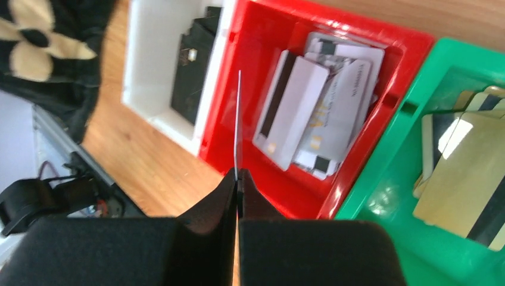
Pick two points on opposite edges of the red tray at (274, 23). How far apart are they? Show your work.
Physical size ≈ 12.0 cm
Edges: (216, 86), (382, 132)
Size in pixels = sqrt((382 - 216)^2 + (132 - 86)^2) = 172 px
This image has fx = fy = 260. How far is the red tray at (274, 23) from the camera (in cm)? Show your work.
Depth = focal length * physical size / size in pixels = 260 * 12.0 / 172 = 18.1 cm
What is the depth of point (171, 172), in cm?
38.6
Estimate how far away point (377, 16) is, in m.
0.198
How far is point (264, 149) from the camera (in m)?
0.263
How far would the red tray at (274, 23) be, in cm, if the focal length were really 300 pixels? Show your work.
Depth = focal length * physical size / size in pixels = 300 * 12.0 / 172 = 20.9 cm
